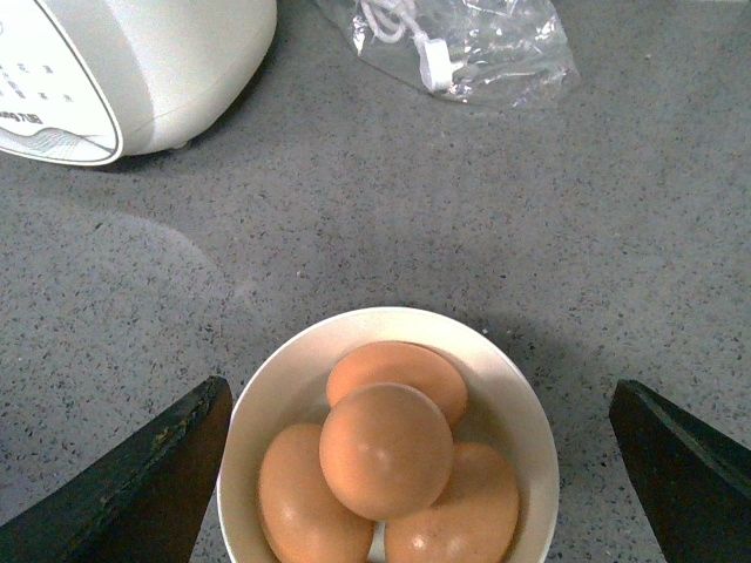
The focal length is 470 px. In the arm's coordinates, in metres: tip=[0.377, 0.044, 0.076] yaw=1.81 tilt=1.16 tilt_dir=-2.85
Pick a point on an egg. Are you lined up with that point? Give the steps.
Egg: at (387, 446)
Where the gripper would land if it went straight down: (418, 446)
Error right in the picture ≈ -0.008 m
Error up in the picture ≈ 0.000 m
Picture right, in the arm's axes = (cos(yaw), sin(yaw)) = (cos(1.81), sin(1.81)) = (-0.237, 0.972)
Picture up, in the arm's axes = (-sin(yaw), cos(yaw)) = (-0.972, -0.237)
Move = error right · picture right + error up · picture up = -0.008 · (-0.237, 0.972) + 0.000 · (-0.972, -0.237) = (0.002, -0.008) m
New position = tip + move = (0.377, 0.044) + (0.002, -0.008) = (0.379, 0.036) m
Length of the move = √(0.002² + (-0.008)²) = 0.008 m
Lined up (within 0.02 m)? 0.008 < 0.02, so yes
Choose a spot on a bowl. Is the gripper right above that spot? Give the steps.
Bowl: at (285, 393)
Where the gripper would land if it went straight down: (418, 446)
Error right in the picture ≈ -0.053 m
Error up in the picture ≈ 0.035 m
Picture right, in the arm's axes = (cos(yaw), sin(yaw)) = (cos(1.81), sin(1.81)) = (-0.237, 0.972)
Picture up, in the arm's axes = (-sin(yaw), cos(yaw)) = (-0.972, -0.237)
Move = error right · picture right + error up · picture up = -0.053 · (-0.237, 0.972) + 0.035 · (-0.972, -0.237) = (-0.021, -0.060) m
New position = tip + move = (0.377, 0.044) + (-0.021, -0.060) = (0.356, -0.016) m
Length of the move = √((-0.021)² + (-0.060)²) = 0.064 m
Lined up (within 0.02 m)? 0.064 ≥ 0.02, so no
